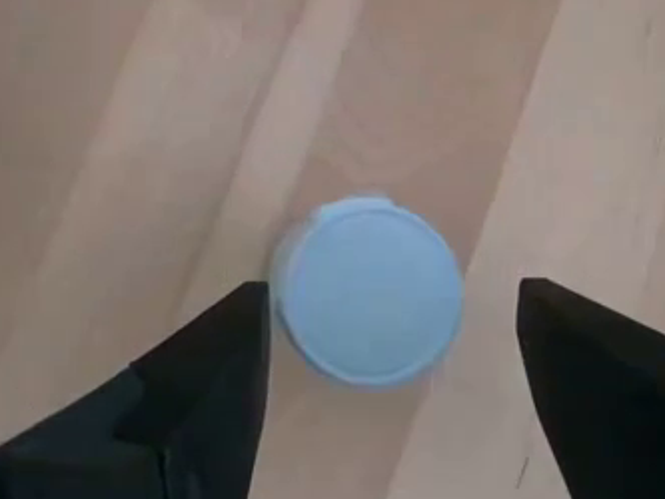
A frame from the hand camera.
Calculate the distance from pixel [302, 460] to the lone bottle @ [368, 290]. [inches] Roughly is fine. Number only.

3

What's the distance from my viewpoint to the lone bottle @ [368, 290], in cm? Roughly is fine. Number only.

9

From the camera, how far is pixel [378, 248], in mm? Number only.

95

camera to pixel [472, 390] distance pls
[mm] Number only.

162

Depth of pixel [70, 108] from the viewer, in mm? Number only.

143

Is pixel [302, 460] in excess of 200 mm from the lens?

nope

